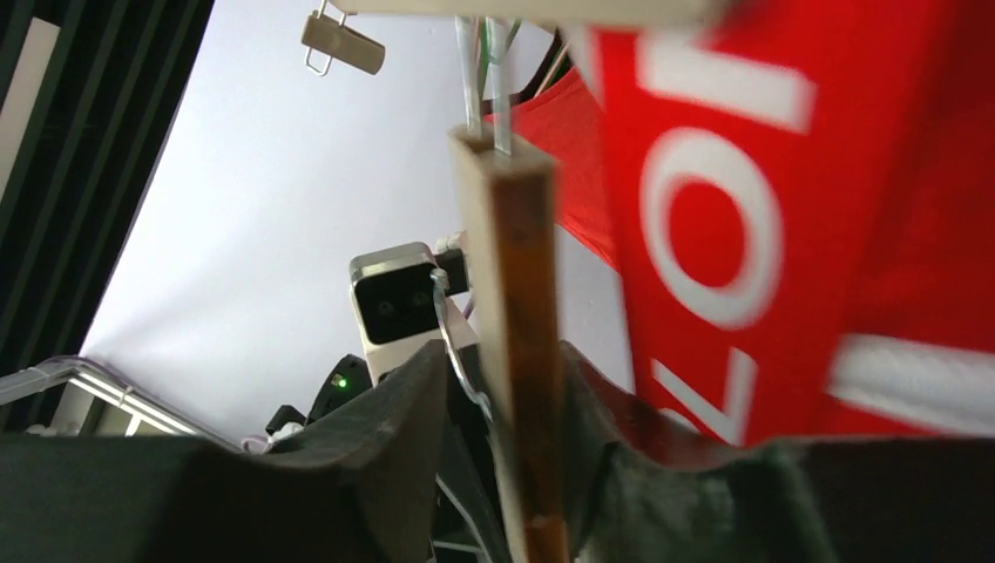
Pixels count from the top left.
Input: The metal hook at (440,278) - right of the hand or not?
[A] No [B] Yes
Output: [A]
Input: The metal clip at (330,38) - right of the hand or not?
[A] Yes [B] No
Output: [B]
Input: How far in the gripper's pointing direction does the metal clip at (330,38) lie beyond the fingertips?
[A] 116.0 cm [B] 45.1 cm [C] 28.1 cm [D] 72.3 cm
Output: [C]
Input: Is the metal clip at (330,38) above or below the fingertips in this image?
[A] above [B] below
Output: [A]
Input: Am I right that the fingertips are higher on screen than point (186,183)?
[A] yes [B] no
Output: [B]
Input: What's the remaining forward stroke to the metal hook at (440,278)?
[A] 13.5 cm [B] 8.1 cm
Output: [B]
